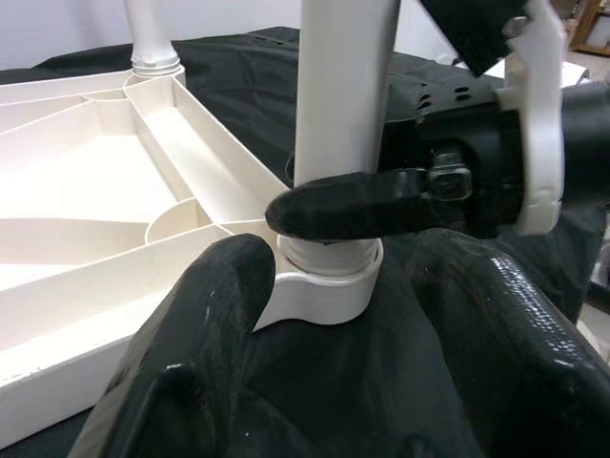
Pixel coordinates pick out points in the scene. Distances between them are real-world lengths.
Prompt: Checking: how far is the point at (560,112) from the point at (211,415)? Use a full sentence.
Response: Taking depth into account, the point at (560,112) and the point at (211,415) are 13.1 cm apart.

Prompt: Which of the point at (483,303) and the point at (560,112) is the camera farther from? Use a full sentence.
Response: In this photo, of the point at (483,303) and the point at (560,112), the more distant one is the point at (560,112).

Prompt: Is the distance from the camera to the point at (413,197) greater than the distance to the point at (106,243)? (yes/no)
Response: no

Prompt: If you measured from the camera, how much farther would the point at (77,420) be than the point at (211,415)? Use a full sentence.
Response: How much farther the point at (77,420) is than the point at (211,415) from the camera: 8.1 cm.

Prompt: How far is the point at (483,303) away from the point at (290,356)? Use a full sentence.
Response: A straight line from the point at (483,303) to the point at (290,356) would be 12.3 cm long.

